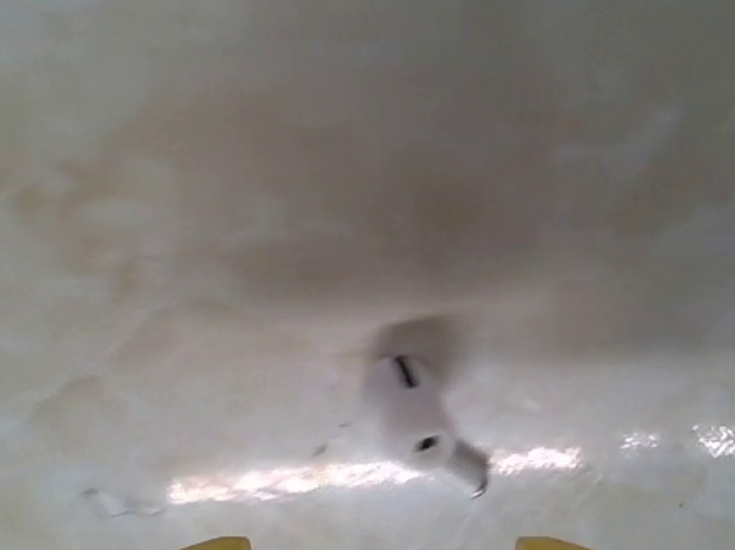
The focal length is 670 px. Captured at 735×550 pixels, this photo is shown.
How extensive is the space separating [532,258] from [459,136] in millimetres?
25

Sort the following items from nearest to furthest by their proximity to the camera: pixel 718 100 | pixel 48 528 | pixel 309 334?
pixel 718 100, pixel 309 334, pixel 48 528

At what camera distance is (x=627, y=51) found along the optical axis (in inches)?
4.17

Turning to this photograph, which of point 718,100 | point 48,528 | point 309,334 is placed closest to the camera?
point 718,100

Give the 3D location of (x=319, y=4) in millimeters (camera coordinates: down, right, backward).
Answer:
(-44, -8, -112)

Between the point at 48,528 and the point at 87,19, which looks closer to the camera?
the point at 87,19

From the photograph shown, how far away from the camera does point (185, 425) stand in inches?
5.43

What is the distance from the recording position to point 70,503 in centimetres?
14.9

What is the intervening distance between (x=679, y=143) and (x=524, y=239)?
0.029 m

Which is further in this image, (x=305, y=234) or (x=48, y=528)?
(x=48, y=528)

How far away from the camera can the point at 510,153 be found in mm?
113

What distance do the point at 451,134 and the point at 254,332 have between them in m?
0.053

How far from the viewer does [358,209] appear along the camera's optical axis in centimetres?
12.0

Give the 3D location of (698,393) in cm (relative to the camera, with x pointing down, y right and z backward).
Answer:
(2.1, 6.0, -11.7)

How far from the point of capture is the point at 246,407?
0.134 m

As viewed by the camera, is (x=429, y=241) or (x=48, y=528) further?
(x=48, y=528)

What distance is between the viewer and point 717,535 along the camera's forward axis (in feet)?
0.405

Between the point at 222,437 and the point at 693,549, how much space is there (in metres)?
0.097

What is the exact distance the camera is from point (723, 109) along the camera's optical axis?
105mm

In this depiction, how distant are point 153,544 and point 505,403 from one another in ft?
0.283

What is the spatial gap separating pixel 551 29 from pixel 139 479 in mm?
121

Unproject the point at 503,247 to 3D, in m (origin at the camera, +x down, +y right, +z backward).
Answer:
(-0.005, 0.024, -0.117)

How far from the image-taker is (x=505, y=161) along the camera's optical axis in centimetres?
11.3
